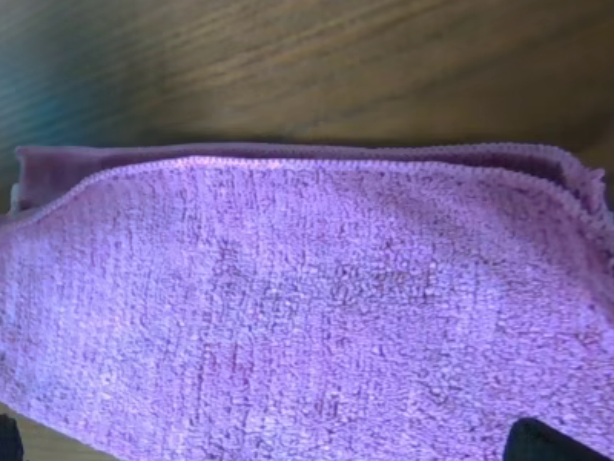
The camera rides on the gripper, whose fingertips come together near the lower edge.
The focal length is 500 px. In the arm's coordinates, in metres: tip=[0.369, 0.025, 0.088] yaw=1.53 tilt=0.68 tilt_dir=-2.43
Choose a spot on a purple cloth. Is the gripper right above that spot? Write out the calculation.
Purple cloth: pixel (289, 318)
Where the gripper would land: (386, 382)
Error right in the image ≈ -0.039 m
Error up in the image ≈ 0.022 m
Image right, in the arm's axes = (cos(yaw), sin(yaw)) = (cos(1.53), sin(1.53)) = (0.041, 0.999)
Image up, in the arm's axes = (-sin(yaw), cos(yaw)) = (-0.999, 0.041)
Move = error right * image right + error up * image up = -0.039 * (0.041, 0.999) + 0.022 * (-0.999, 0.041) = (-0.024, -0.038) m
New position = tip + move = (0.369, 0.025) + (-0.024, -0.038) = (0.345, -0.013) m
Distance to move = sqrt((-0.024)^2 + (-0.038)^2) = 0.045 m
Lined up (within 0.02 m)? 0.045 >= 0.02, so no
